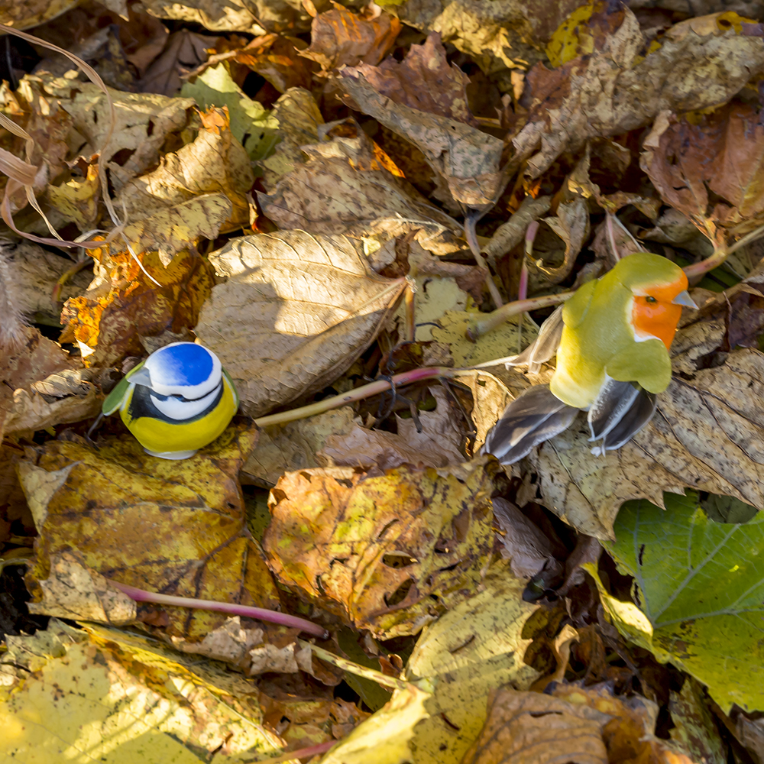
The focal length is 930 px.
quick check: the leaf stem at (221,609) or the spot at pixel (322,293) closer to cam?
leaf stem at (221,609)
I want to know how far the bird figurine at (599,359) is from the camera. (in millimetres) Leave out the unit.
324
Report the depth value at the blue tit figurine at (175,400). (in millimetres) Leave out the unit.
325
